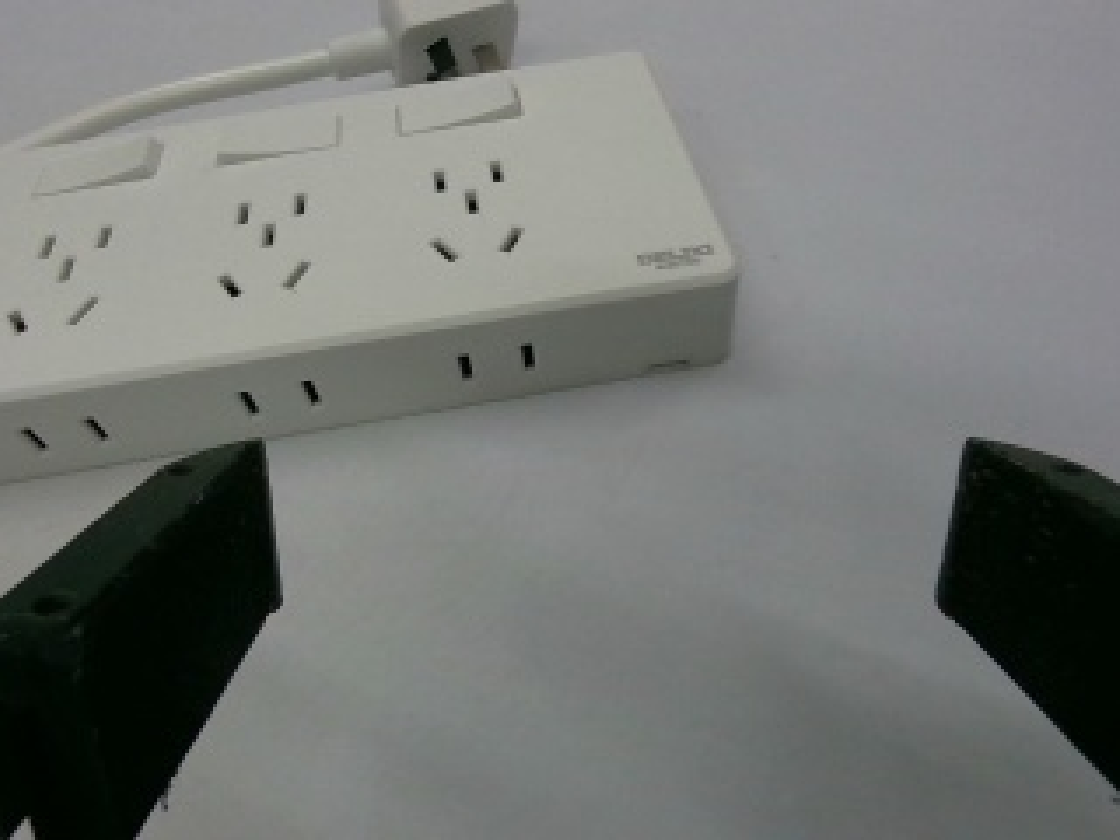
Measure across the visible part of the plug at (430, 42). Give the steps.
True size ≈ 5.1 cm
Endpoints: (330, 42), (512, 42)
Size in pixels = 512 - 330 = 182 px
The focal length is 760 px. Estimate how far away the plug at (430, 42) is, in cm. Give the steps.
Distance from the camera = focal length * true size / size in pixels = 760 * 5.1 / 182 = 21.3 cm
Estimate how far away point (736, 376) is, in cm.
16.0
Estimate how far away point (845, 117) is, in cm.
21.0
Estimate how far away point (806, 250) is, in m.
0.180
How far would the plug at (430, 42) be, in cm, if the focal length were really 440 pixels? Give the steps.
Distance from the camera = focal length * true size / size in pixels = 440 * 5.1 / 182 = 12.3 cm
